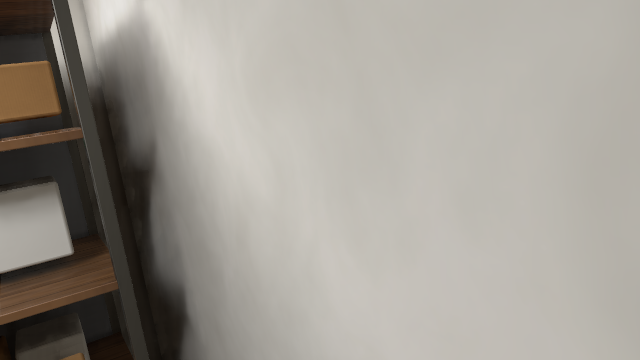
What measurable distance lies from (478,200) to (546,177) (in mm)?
103

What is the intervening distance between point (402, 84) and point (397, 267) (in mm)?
288

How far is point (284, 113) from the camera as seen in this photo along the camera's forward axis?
101.2cm

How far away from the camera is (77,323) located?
7.406 ft

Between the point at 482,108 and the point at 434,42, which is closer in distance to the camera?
the point at 482,108

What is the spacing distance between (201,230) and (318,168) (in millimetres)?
932

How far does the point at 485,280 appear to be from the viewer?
635 mm

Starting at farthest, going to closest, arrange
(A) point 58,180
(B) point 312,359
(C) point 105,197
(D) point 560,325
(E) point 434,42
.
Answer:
1. (A) point 58,180
2. (C) point 105,197
3. (B) point 312,359
4. (E) point 434,42
5. (D) point 560,325

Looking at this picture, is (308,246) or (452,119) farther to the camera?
(308,246)

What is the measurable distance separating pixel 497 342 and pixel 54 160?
2.539 metres

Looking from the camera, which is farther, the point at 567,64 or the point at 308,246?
the point at 308,246

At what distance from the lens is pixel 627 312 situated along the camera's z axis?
1.584ft

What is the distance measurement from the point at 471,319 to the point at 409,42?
1.237 ft

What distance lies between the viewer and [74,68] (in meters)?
1.761

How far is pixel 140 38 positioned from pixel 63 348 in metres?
1.327

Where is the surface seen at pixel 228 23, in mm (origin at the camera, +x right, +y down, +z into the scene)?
(-210, -360, 1156)

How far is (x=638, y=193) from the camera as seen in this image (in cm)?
45.0

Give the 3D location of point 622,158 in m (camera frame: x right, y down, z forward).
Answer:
(0.274, -0.019, 0.455)

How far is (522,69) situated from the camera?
523mm

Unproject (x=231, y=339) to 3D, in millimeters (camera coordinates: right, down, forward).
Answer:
(-304, 549, 1729)

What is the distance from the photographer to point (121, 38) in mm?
2201

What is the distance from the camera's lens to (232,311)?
1.643 metres

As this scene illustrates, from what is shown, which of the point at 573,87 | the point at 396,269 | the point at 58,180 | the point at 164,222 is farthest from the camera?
the point at 58,180
